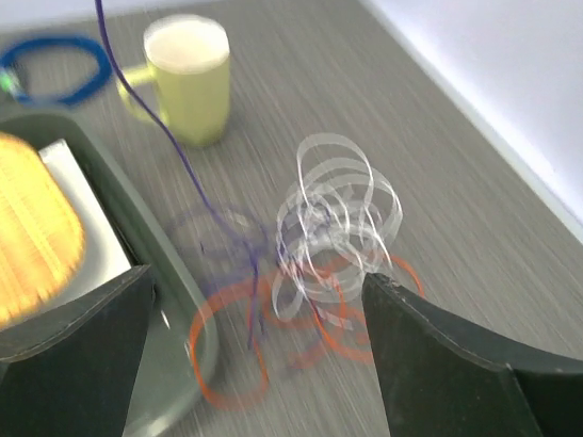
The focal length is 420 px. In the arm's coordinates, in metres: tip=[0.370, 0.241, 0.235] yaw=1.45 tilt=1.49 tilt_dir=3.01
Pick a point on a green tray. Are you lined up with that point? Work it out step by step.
Green tray: pixel (33, 125)
Going straight down, the gripper lands at: (238, 413)
Error right in the picture: about -0.220 m
Error up in the picture: about 0.259 m
Picture right, in the arm's axes = (cos(yaw), sin(yaw)) = (cos(1.45), sin(1.45)) = (0.121, 0.993)
Picture up, in the arm's axes = (-sin(yaw), cos(yaw)) = (-0.993, 0.121)
Move = error right * picture right + error up * picture up = -0.220 * (0.121, 0.993) + 0.259 * (-0.993, 0.121) = (-0.284, -0.187) m
Goal = tip + move = (0.370, 0.241) + (-0.284, -0.187) = (0.086, 0.054) m
Length of the move = sqrt((-0.284)^2 + (-0.187)^2) = 0.340 m
Lined up (within 0.02 m)? 0.340 >= 0.02, so no
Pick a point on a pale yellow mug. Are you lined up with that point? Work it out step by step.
Pale yellow mug: pixel (184, 46)
Going straight down, the gripper lands at: (238, 413)
Error right in the picture: about -0.073 m
Error up in the picture: about 0.344 m
Picture right, in the arm's axes = (cos(yaw), sin(yaw)) = (cos(1.45), sin(1.45)) = (0.121, 0.993)
Picture up, in the arm's axes = (-sin(yaw), cos(yaw)) = (-0.993, 0.121)
Move = error right * picture right + error up * picture up = -0.073 * (0.121, 0.993) + 0.344 * (-0.993, 0.121) = (-0.350, -0.031) m
Goal = tip + move = (0.370, 0.241) + (-0.350, -0.031) = (0.020, 0.210) m
Length of the move = sqrt((-0.350)^2 + (-0.031)^2) = 0.351 m
Lined up (within 0.02 m)? 0.351 >= 0.02, so no
